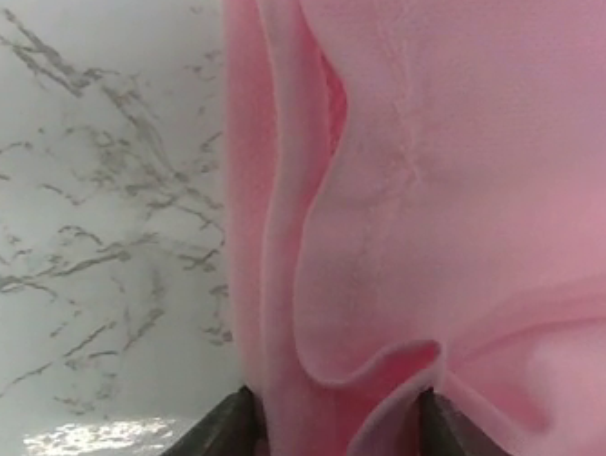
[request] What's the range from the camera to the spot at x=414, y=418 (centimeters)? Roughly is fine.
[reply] 14 cm
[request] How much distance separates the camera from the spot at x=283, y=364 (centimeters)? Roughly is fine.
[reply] 14 cm
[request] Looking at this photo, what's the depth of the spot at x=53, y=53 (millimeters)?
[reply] 119 mm
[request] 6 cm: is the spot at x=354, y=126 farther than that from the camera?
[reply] yes
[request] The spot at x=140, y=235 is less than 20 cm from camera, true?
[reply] yes
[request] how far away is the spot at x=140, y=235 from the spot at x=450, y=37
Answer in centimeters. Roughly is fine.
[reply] 7 cm
